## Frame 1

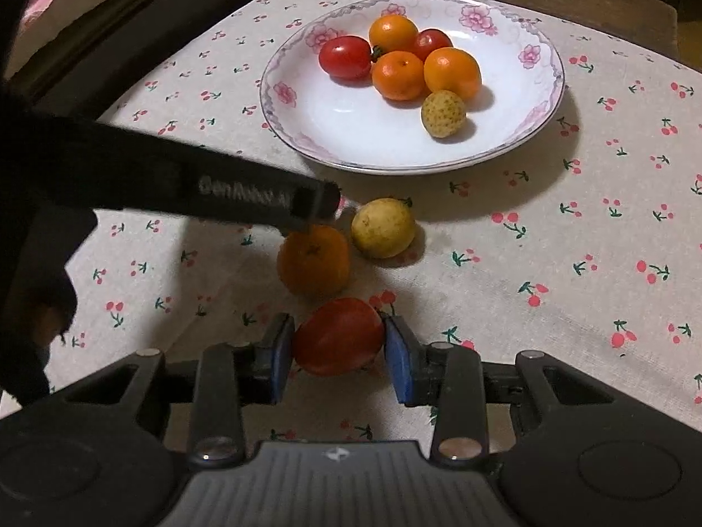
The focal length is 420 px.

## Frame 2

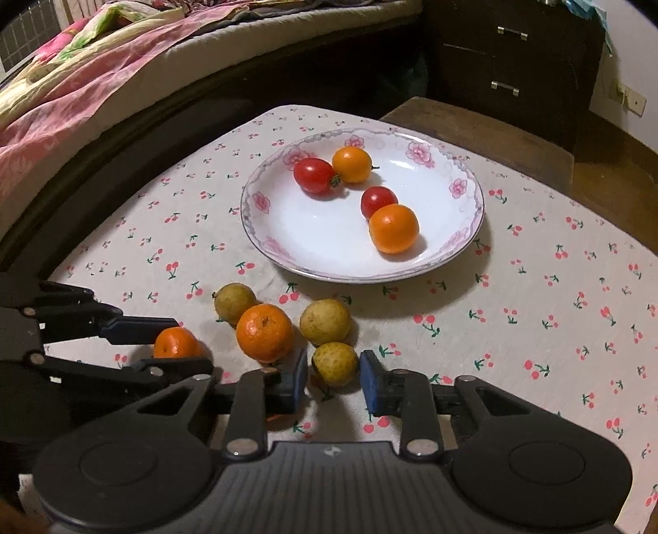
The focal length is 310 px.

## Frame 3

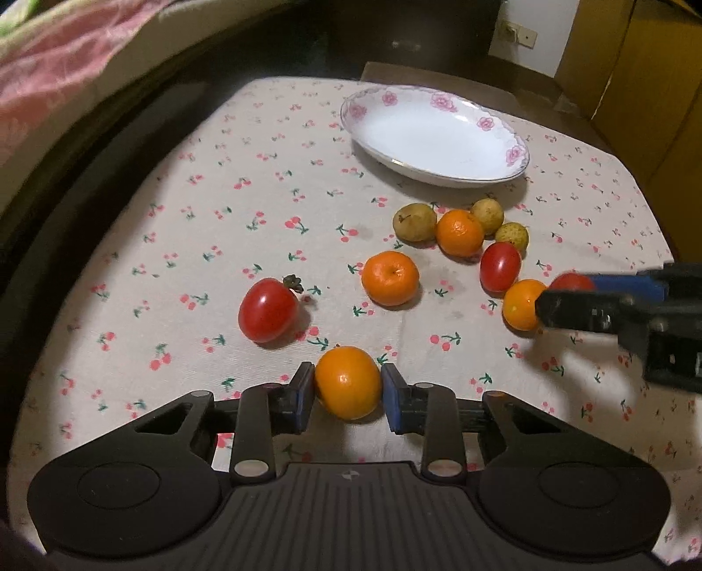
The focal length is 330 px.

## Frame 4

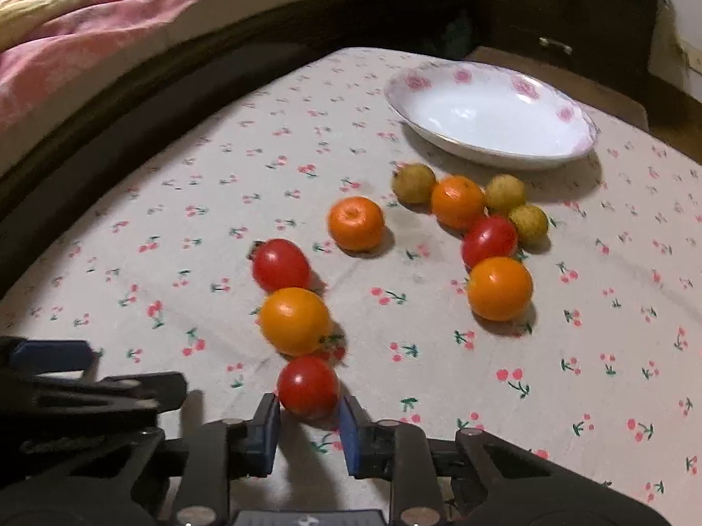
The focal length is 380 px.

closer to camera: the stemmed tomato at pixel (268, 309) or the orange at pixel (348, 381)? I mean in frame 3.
orange
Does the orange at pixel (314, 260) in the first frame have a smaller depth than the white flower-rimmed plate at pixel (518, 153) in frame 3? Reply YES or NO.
YES
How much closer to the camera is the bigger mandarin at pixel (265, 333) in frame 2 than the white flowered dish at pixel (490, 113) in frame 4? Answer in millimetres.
121
